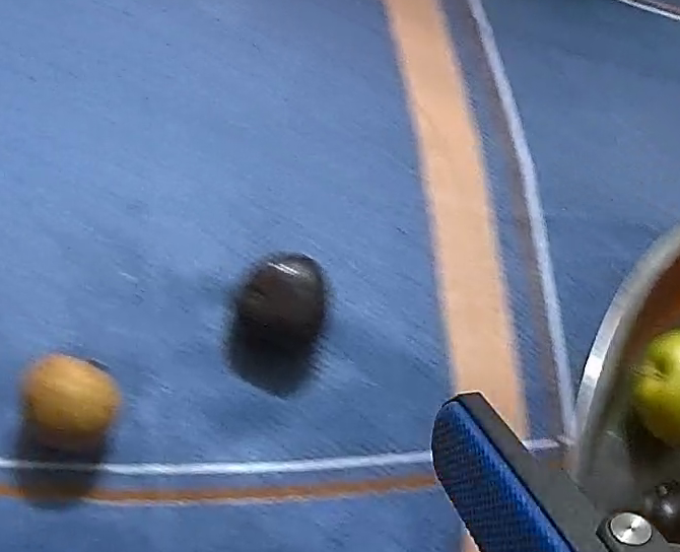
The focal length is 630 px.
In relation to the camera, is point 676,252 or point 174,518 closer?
point 174,518

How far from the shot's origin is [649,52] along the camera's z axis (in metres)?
0.298

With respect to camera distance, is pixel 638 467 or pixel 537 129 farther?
pixel 537 129

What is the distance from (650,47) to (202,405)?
29.7cm

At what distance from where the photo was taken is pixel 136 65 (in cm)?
19.9

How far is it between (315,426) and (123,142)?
0.352 ft

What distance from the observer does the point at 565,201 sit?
234mm

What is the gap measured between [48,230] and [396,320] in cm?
11.0

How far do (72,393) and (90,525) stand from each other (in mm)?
40

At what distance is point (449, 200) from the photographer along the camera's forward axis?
0.215 metres

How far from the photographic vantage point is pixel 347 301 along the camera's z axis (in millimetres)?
191

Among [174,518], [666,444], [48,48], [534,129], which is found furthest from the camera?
[534,129]

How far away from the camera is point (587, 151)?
24.9 centimetres

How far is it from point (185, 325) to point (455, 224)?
0.320ft

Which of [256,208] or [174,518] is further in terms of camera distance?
[256,208]

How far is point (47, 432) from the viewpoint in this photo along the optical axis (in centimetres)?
13.7

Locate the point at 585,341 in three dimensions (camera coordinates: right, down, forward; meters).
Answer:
(0.090, 0.025, 0.214)

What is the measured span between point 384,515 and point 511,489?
8.7 centimetres

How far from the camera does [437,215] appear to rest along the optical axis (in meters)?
0.212

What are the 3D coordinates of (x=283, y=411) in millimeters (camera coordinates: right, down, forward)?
(-15, 38, 174)

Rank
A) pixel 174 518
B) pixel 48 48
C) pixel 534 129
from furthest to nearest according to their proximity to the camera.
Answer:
1. pixel 534 129
2. pixel 48 48
3. pixel 174 518

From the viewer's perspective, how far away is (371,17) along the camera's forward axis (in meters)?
0.240

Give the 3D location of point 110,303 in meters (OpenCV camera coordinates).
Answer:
(-0.065, 0.009, 0.169)
